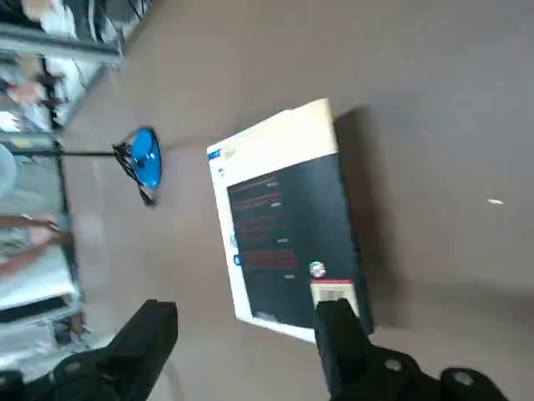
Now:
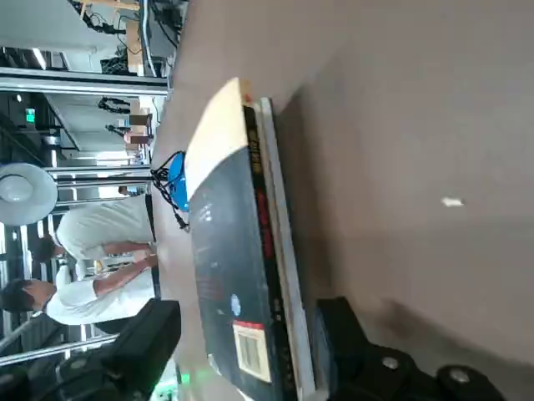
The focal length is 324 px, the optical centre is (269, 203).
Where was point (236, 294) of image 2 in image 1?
[319, 261]
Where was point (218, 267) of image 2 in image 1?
[288, 242]
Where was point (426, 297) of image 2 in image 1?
[469, 253]
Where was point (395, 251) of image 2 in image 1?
[446, 227]
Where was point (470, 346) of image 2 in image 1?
[497, 276]
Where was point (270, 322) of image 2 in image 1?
[359, 278]
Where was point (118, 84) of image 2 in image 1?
[59, 47]
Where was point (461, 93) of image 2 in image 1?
[506, 144]
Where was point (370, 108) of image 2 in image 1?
[433, 137]
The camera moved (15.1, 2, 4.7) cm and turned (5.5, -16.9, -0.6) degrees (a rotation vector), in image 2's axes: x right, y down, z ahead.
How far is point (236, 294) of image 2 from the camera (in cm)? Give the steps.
In image 1: (319, 261)
Lens distortion: small
With the camera's turn undone = (319, 261) rotated by (-5.5, 16.9, 0.6) degrees = (427, 303)
Parallax in x = 427 − 236 = 191 px
Pixels from centre = 427 − 269 = 158 px
Depth = (focal length × move right − pixels from centre × move ahead) / parallax = (324 × 15.1 − 158 × 4.7) / 191 = (4892.4 − 742.6) / 191 = 4149.8 / 191 = 21.7 cm
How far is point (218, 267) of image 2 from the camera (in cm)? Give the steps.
In image 1: (288, 242)
Lens distortion: small
With the camera's turn undone = (288, 242) rotated by (-5.5, 16.9, 0.6) degrees = (389, 279)
Parallax in x = 389 − 218 = 171 px
Pixels from centre = 389 − 269 = 120 px
Depth = (focal length × move right − pixels from centre × move ahead) / parallax = (324 × 15.1 − 120 × 4.7) / 171 = (4892.4 − 564) / 171 = 4328.4 / 171 = 25.3 cm
